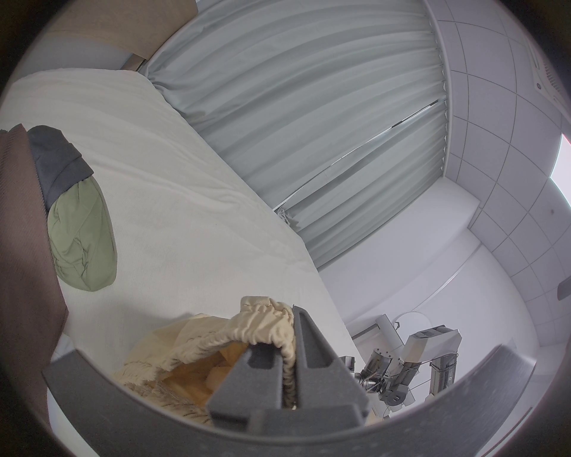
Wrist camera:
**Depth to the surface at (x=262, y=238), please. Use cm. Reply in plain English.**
The distance between the lens and the surface at (x=262, y=238) is 71.3 centimeters.

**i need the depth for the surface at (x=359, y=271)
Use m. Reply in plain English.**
Looking through the camera, the surface at (x=359, y=271) is about 2.080 meters away.

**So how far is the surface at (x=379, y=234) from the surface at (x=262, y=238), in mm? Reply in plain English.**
The distance separating the surface at (x=379, y=234) and the surface at (x=262, y=238) is roughly 2032 millimeters.

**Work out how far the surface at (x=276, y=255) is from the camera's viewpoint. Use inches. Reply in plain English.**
In camera coordinates, the surface at (x=276, y=255) has a depth of 28.7 inches.

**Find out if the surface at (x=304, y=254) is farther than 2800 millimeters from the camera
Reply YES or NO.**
NO.

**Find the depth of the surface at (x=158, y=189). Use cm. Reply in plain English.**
Seen from the camera, the surface at (x=158, y=189) lies at a depth of 29.1 centimeters.

